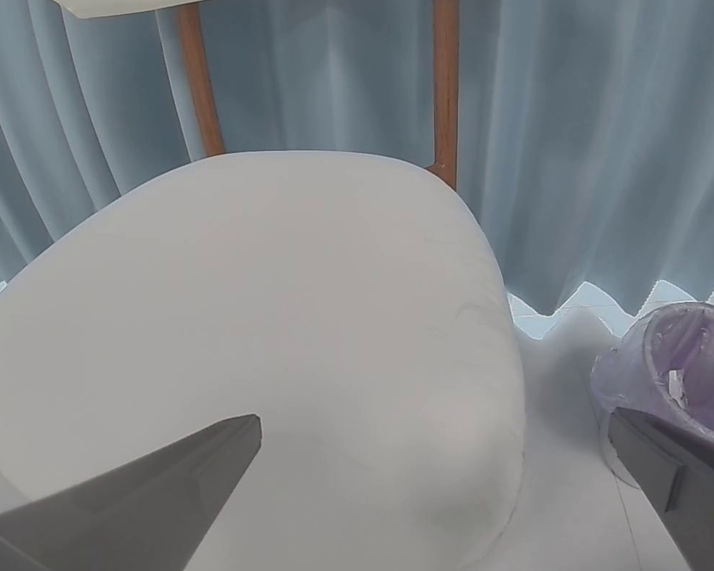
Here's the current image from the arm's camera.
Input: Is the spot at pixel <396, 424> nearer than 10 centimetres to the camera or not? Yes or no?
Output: No
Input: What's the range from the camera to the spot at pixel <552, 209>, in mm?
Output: About 565 millimetres
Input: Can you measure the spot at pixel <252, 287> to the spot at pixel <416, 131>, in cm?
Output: About 35.5 centimetres
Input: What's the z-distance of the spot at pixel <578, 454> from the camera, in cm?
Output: About 53.5 centimetres
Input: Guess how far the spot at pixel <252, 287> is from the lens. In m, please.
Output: About 0.272 metres
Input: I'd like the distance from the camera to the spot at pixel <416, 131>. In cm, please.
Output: About 50.3 centimetres
